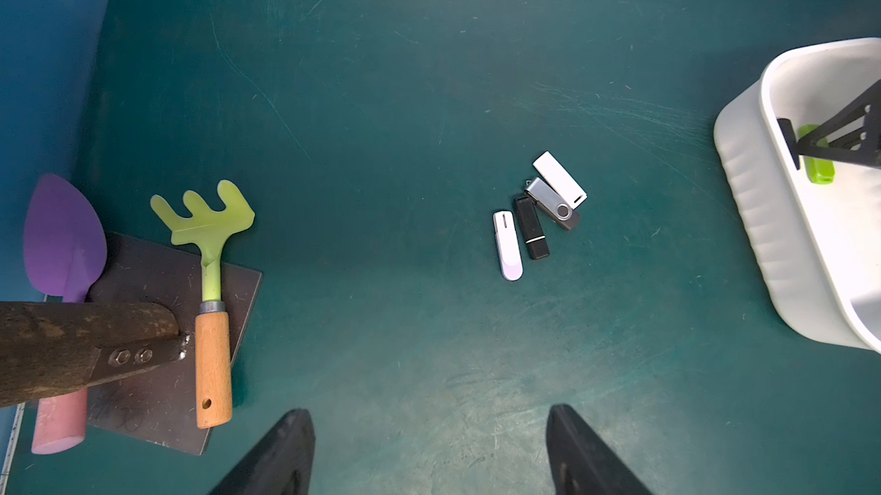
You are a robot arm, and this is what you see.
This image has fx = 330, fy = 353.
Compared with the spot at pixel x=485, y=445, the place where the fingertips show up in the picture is higher.
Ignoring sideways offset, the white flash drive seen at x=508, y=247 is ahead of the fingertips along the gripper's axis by 18.7 centimeters.
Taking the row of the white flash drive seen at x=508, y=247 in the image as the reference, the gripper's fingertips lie below it.
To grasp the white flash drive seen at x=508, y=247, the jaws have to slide right.
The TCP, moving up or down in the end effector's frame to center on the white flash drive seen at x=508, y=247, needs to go 7.2 centimeters down.
